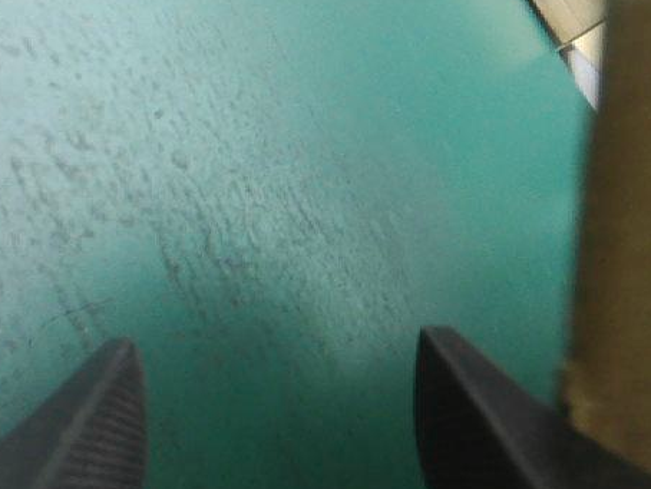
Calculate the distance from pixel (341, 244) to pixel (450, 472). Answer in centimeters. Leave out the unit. 28.5
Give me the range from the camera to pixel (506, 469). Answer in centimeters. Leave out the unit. 8.2
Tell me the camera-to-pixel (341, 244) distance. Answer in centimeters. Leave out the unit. 38.8
